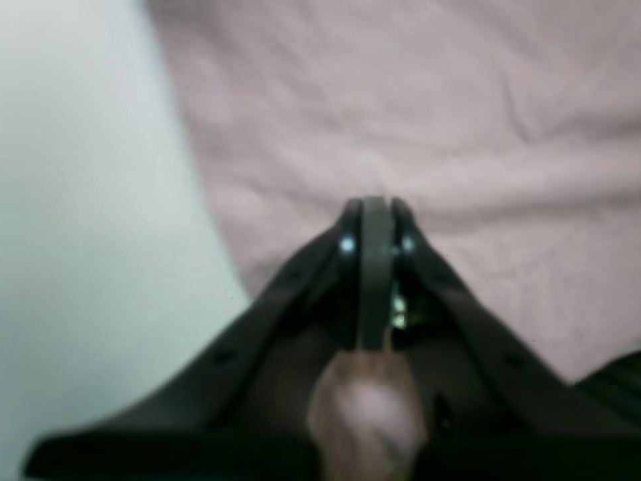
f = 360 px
From the camera's viewpoint, is pixel 327,262 closer in than pixel 13,252? (Y/N)
Y
Can you estimate how far pixel 41,208 is from pixel 27,206?
0.5 centimetres
Does pixel 638,339 sit beyond the 6 centimetres mark from the camera? (Y/N)
Y
Judge whether pixel 41,208 lies more than 6 centimetres away from the camera. (Y/N)
Y
For this image, determine the depth of pixel 27,206.
14.2 centimetres
Not the pixel distance, the real one: how far is pixel 13,252 from pixel 336,124?
12.4 centimetres
What's the camera's distance to pixel 336,124?
14.2 centimetres
how far between pixel 482,202 and pixel 638,339
9.9 centimetres
